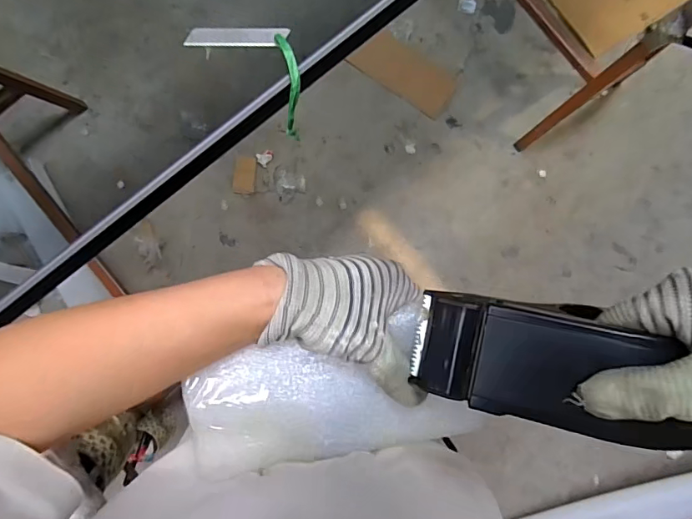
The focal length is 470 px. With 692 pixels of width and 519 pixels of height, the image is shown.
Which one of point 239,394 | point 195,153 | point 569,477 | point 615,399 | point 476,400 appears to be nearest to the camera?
point 615,399

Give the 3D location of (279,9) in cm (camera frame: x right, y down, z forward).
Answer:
(-21.1, -78.5, 149.3)

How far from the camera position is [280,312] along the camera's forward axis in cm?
25.6

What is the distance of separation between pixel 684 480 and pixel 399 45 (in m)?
1.371

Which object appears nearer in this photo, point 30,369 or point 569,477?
point 30,369

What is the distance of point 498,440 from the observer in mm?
1295

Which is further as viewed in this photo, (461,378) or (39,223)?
(39,223)

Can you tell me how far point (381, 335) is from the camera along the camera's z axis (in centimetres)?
28.0

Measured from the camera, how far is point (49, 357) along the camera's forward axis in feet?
0.786

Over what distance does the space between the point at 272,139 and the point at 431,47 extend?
0.540 metres

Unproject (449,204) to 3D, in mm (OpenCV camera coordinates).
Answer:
(298, -160, 1380)

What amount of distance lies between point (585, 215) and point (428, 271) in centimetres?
54.2

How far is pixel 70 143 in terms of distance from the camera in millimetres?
1334

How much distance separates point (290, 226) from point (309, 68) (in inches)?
36.58

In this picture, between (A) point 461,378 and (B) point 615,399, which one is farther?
(A) point 461,378

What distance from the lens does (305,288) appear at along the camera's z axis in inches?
10.27

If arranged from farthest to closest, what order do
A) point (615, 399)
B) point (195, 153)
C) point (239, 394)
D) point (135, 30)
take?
point (135, 30)
point (195, 153)
point (239, 394)
point (615, 399)

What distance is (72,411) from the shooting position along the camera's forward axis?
0.244 metres

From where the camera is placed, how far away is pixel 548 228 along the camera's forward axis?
1.392m

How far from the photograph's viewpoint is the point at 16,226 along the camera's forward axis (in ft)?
4.133

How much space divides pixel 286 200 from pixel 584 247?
0.874 m

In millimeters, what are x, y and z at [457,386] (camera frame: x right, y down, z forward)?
(64, 74, 276)

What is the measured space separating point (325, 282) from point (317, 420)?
0.316 feet
